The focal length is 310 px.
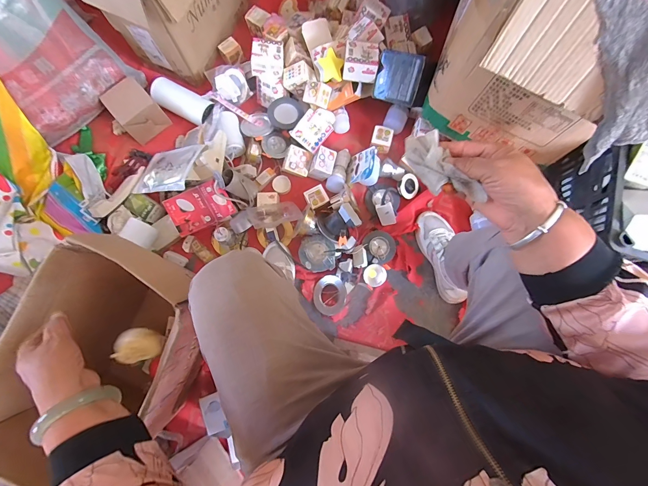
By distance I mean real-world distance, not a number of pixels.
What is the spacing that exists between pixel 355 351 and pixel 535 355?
1.721 ft

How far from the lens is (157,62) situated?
891 mm

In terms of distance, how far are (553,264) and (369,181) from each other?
57.5 centimetres

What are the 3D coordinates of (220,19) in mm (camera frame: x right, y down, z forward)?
(-301, -651, 900)

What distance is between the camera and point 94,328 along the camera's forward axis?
582mm

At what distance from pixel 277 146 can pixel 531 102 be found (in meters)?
0.598

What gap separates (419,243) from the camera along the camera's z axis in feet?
2.739

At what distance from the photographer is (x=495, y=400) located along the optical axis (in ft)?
0.730

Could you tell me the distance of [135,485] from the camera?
0.290 m

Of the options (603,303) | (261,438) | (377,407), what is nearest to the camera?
(377,407)

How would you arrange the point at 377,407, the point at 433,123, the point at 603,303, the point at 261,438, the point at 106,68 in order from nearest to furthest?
1. the point at 377,407
2. the point at 603,303
3. the point at 261,438
4. the point at 433,123
5. the point at 106,68

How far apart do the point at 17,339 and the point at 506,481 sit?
25.03 inches

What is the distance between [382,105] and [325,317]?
61.1 cm

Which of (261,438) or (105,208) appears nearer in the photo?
(261,438)

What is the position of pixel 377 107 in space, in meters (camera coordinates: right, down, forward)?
(0.154, -0.387, 0.883)

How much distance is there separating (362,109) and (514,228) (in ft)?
2.236

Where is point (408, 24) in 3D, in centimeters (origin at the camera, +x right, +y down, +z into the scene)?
(25.0, -65.0, 91.9)

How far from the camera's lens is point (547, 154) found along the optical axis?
2.222ft

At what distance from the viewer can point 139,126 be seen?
866 mm

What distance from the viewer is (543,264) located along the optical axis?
1.017 feet

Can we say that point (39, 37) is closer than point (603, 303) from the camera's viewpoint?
No

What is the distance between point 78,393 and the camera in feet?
1.073

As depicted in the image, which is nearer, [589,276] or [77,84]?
[589,276]
